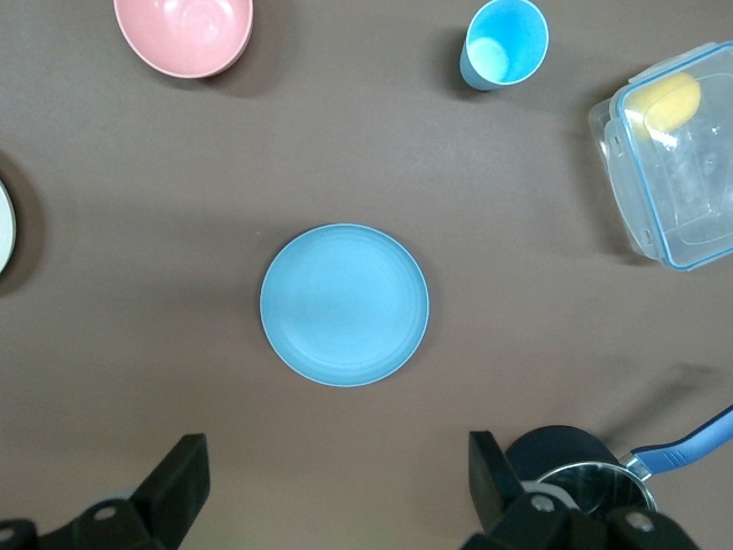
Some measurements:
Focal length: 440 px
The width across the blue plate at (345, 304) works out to 202mm.
